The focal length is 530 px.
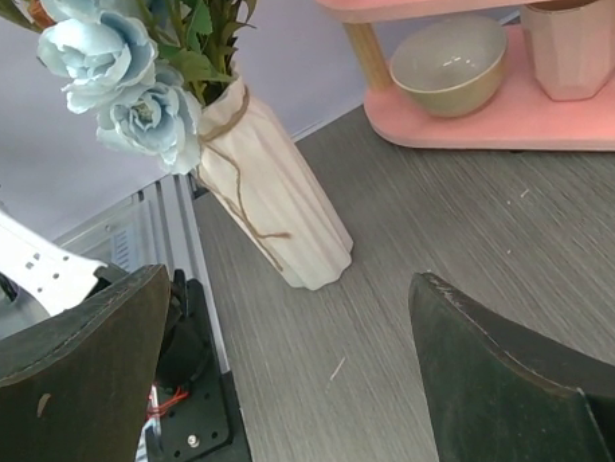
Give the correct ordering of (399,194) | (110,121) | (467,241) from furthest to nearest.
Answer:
1. (399,194)
2. (467,241)
3. (110,121)

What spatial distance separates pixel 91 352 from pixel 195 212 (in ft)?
1.971

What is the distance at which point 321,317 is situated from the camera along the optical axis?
1.687ft

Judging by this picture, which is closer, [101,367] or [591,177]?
[101,367]

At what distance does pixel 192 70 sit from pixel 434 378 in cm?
26.0

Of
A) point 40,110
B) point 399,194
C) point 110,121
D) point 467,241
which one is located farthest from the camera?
point 40,110

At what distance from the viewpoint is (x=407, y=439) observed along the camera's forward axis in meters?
0.418

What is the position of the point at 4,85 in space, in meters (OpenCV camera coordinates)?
(-0.363, -0.174, 0.612)

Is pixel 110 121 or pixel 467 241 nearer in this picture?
pixel 110 121

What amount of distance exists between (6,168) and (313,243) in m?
0.471

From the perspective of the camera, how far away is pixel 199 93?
354 mm

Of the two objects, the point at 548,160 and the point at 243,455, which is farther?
the point at 548,160

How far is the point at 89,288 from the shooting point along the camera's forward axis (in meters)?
0.443

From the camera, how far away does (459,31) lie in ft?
1.799

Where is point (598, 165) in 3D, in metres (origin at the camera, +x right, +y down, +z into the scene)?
(0.268, -0.060, 0.486)

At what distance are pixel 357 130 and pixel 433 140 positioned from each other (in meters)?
0.117

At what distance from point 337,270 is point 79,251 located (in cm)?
41.5

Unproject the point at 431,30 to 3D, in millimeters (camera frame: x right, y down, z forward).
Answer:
(132, -214, 558)

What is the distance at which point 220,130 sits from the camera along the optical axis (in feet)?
1.225

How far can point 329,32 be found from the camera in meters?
0.664

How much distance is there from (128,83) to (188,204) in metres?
0.446

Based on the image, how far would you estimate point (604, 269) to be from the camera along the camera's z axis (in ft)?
1.413

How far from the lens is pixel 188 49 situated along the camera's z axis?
320 mm
